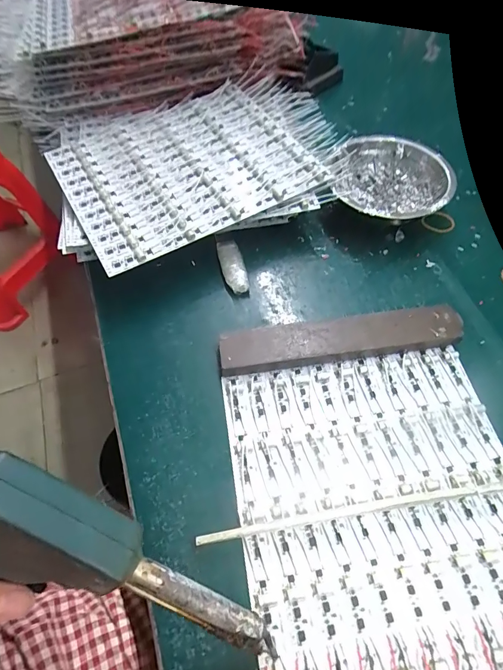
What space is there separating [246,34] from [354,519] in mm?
472

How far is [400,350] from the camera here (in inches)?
12.30

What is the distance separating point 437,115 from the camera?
1.597ft

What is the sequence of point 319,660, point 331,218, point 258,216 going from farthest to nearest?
point 331,218
point 258,216
point 319,660

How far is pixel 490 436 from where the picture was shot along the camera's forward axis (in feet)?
0.921

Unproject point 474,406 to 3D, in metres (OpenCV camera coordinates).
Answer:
(0.172, 0.056, 0.292)

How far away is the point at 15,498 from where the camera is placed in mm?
158

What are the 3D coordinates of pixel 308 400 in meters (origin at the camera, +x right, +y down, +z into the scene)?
(0.045, 0.052, 0.299)

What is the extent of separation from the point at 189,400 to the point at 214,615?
14.5 centimetres

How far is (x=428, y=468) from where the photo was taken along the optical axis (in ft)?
0.886

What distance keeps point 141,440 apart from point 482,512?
24.6cm

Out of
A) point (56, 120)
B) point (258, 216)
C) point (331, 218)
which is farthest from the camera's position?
point (56, 120)

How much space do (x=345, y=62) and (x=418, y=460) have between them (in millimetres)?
523

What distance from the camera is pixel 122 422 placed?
293 millimetres

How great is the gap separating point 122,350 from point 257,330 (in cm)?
12.1

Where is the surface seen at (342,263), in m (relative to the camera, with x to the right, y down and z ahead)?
(0.089, -0.071, 0.373)

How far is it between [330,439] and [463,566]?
4.36 inches

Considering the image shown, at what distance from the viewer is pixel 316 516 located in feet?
0.804

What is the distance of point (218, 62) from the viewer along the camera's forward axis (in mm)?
416

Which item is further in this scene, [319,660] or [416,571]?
[416,571]

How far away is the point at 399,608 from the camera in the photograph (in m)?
0.229

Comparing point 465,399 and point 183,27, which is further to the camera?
point 183,27

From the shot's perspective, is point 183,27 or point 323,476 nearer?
point 323,476
